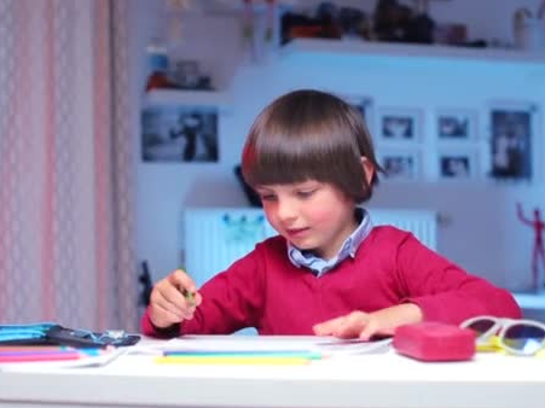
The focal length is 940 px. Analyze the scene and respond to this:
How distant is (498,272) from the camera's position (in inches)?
150

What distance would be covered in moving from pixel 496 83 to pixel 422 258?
2.72 metres

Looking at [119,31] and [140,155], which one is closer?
[119,31]

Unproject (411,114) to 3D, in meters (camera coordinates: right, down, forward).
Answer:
(0.55, -0.36, 3.71)

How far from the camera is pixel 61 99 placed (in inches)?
97.9

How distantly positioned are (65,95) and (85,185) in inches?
9.5

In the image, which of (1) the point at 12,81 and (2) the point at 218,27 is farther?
(2) the point at 218,27

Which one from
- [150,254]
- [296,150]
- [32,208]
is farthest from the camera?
[150,254]

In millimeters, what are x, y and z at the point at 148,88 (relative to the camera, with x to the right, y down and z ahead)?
(-438, -406, 3323)

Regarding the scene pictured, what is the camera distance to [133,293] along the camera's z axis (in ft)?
8.63

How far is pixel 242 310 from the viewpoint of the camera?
134 cm

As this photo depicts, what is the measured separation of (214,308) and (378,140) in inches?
95.9

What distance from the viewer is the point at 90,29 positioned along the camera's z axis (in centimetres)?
254

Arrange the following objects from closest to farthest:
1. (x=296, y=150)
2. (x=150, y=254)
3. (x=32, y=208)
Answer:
1. (x=296, y=150)
2. (x=32, y=208)
3. (x=150, y=254)

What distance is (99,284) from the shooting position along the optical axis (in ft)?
8.29

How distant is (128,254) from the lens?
2.62 metres

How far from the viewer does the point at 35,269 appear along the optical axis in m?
2.44

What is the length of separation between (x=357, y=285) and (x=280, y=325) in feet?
0.40

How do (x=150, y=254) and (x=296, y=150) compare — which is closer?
(x=296, y=150)

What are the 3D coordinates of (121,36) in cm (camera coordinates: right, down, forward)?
(-42, -46, 260)

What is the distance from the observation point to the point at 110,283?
257 centimetres

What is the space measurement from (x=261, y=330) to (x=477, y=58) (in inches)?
96.5

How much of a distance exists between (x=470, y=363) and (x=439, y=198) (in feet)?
10.1
